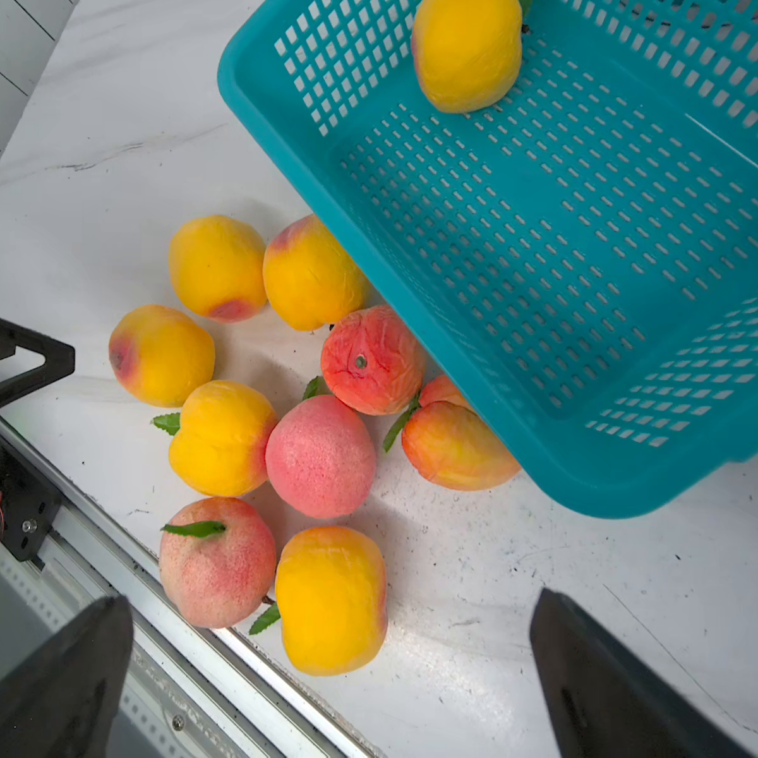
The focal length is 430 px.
(1) Distance, please: fingertips to the pink peach located at (x=321, y=459). (Unit: m)
Solution: Approx. 0.166 meters
(2) Distance, please: fingertips to the teal basket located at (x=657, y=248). (Unit: m)
Solution: Approx. 0.311 meters
